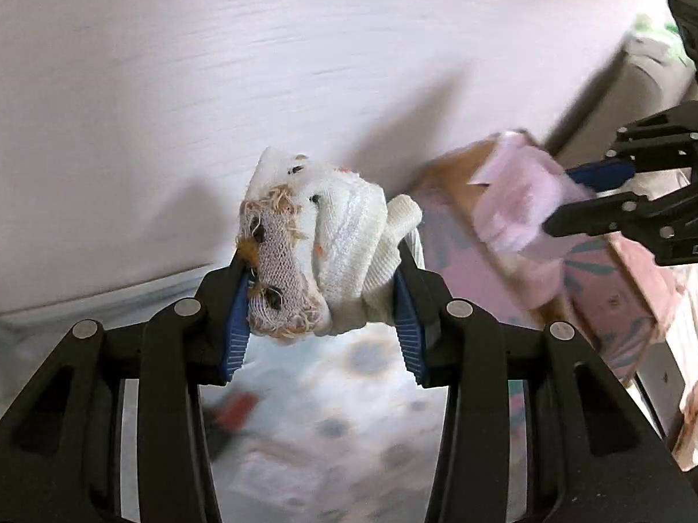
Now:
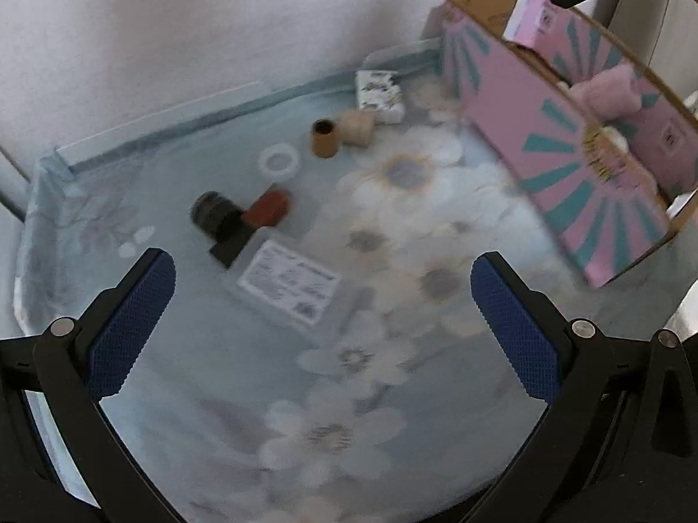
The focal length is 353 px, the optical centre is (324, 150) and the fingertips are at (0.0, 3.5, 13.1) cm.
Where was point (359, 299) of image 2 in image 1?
[331, 476]
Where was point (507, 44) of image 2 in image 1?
[477, 241]
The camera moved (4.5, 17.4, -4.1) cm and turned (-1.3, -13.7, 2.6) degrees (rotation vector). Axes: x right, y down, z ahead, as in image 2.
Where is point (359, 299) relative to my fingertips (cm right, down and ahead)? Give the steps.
Match in image 1: (331, 476)
Lens distortion: too large to triangulate
Estimated depth ≈ 25.6 cm
Right of the camera ≈ 2.7 cm
Down from the camera ≈ 11.6 cm
Offset = (right, down, depth) - fingertips = (2.7, 11.6, 25.6) - (0.0, 3.5, 13.1) = (2.7, 8.1, 12.5) cm
Is that point where the fingertips would close? no
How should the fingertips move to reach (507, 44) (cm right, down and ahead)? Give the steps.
Match in image 1: (477, 241)
Lens distortion: too large to triangulate
Estimated depth ≈ 28.2 cm
Right of the camera ≈ 16.9 cm
Down from the camera ≈ -9.7 cm
Offset = (right, down, depth) - fingertips = (16.9, -9.7, 28.2) - (0.0, 3.5, 13.1) = (16.9, -13.2, 15.1) cm
Is that point where the fingertips would close? no
